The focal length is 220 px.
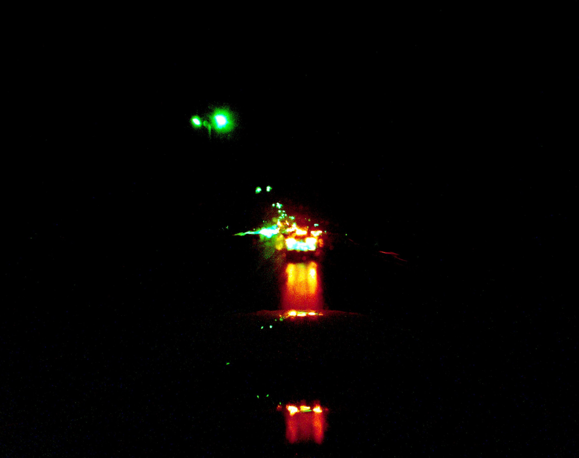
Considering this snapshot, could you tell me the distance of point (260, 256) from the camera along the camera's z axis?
1241 cm

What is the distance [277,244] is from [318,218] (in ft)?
55.9

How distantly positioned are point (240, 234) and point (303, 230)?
1588 cm

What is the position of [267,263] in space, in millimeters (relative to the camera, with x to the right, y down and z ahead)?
(-1154, 1585, 9681)

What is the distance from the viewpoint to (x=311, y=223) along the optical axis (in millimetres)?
74084

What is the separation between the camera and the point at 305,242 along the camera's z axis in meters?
11.6

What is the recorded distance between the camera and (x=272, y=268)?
847 centimetres

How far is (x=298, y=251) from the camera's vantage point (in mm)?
11575

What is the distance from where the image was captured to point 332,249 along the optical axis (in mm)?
16224

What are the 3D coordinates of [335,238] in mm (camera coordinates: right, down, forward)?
(6000, 1445, 30946)

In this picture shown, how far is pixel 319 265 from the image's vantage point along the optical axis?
9058 millimetres

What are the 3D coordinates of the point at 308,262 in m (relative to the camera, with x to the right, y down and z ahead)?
(0.81, 1.81, 11.48)

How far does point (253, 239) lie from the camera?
3062cm

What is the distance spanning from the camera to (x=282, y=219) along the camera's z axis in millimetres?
77382
